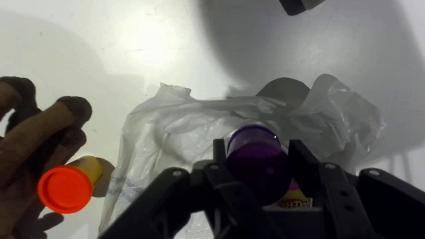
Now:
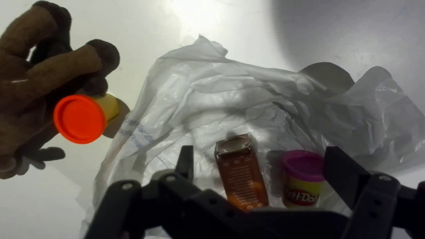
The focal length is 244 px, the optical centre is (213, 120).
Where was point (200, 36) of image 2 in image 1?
[161, 84]
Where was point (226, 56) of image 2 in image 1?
[191, 94]
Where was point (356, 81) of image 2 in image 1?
[310, 88]
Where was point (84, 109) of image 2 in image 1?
[68, 180]
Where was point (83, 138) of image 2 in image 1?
[72, 207]
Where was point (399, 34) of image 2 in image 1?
[334, 40]
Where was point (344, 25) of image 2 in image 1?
[286, 43]
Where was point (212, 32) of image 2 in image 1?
[172, 76]
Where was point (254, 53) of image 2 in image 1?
[215, 85]
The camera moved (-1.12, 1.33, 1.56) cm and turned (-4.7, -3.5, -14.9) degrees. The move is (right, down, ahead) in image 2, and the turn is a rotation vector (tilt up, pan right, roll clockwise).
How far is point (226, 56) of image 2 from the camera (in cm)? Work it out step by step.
Match in image 1: (191, 94)
Lens distortion: small
With the camera's turn undone = (191, 94) rotated by (4.7, 3.5, 14.9) degrees = (216, 71)
Shift in y = 71 - 56 = 15 px
Pixels from centre = 71 - 120 = -49 px
Depth = (focal length * move down - pixels from centre * move ahead) / shift = (244 * 1.33 - (-49) * 1.56) / 15 = (324.52 - (-76.44)) / 15 = 400.96 / 15 = 26.7 cm
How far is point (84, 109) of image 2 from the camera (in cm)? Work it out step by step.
Match in image 1: (68, 180)
Lens distortion: small
With the camera's turn undone = (68, 180) rotated by (4.7, 3.5, 14.9) degrees = (81, 122)
Shift in y = 122 - 109 = 13 px
Pixels from centre = 122 - 120 = 2 px
Depth = (focal length * move down - pixels from centre * move ahead) / shift = (244 * 1.33 - 2 * 1.56) / 13 = (324.52 - 3.12) / 13 = 321.4 / 13 = 24.7 cm
